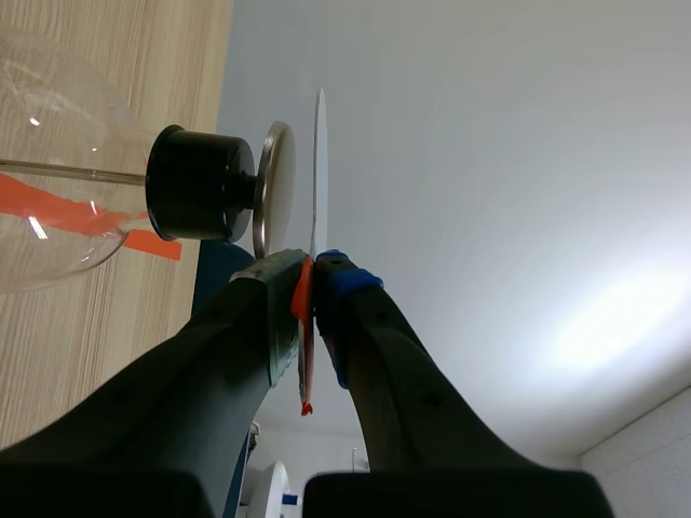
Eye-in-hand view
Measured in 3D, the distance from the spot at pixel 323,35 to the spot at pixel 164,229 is 33.5 inches.
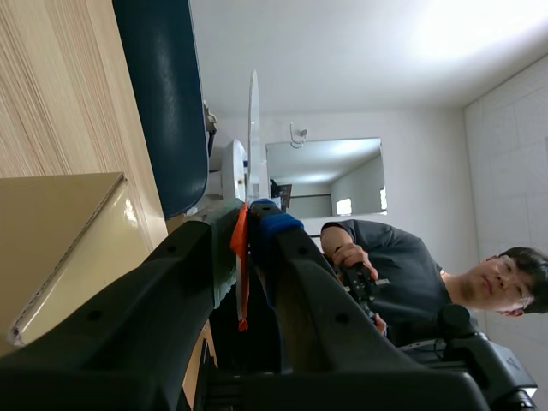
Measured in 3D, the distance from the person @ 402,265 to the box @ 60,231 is 40.9 inches.
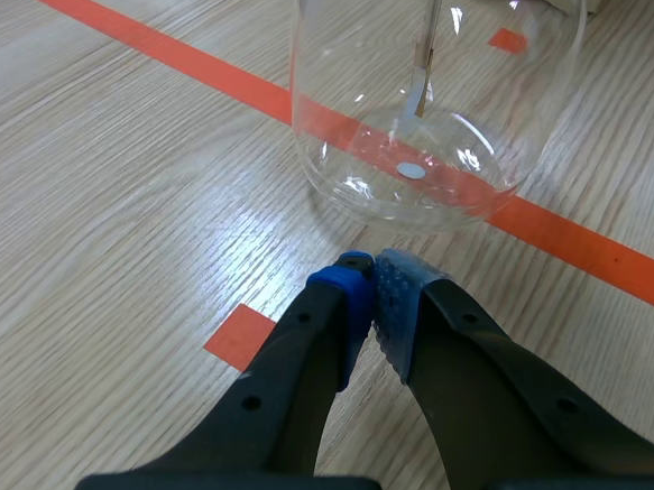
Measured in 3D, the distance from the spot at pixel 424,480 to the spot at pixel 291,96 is 6.7 inches.
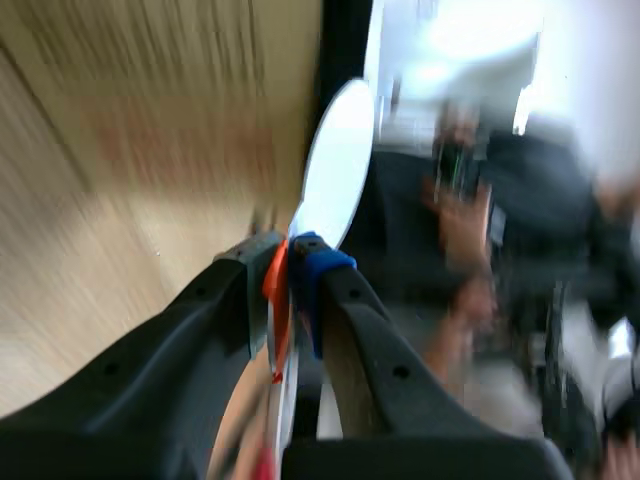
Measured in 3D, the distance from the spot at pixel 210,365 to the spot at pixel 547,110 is 105.2 inches.
